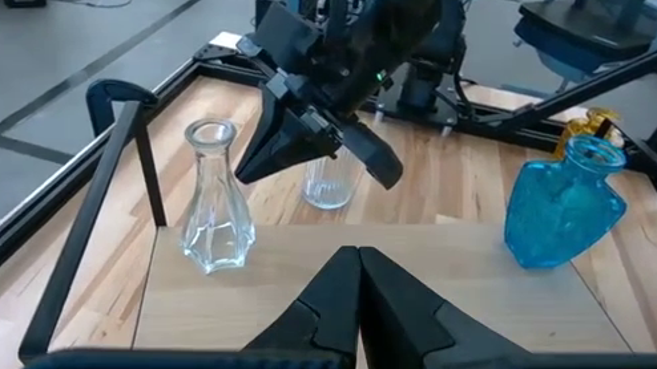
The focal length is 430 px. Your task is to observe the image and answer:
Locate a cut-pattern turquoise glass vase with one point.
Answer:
(563,205)

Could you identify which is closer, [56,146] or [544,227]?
[544,227]

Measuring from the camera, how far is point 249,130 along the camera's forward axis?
62.4 cm

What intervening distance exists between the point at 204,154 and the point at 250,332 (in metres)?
0.142

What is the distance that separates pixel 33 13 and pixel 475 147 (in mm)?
3336

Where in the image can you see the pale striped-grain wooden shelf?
[427,282]

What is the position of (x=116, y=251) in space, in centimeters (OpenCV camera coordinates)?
(-21.6, 6.8, 43.4)

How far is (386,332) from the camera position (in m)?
0.077

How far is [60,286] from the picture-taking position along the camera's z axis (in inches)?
7.64

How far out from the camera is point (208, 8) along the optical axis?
10.957 feet

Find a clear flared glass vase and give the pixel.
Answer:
[217,215]

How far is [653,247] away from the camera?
1.739 feet

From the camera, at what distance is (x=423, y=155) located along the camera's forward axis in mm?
626

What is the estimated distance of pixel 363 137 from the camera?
0.981ft

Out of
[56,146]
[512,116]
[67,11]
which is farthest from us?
[67,11]

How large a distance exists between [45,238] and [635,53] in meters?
2.351

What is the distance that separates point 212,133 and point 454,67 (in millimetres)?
430

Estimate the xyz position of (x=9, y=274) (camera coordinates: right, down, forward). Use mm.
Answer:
(-301, 85, 398)

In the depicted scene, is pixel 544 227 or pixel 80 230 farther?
pixel 544 227

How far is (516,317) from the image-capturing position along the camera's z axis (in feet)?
1.230
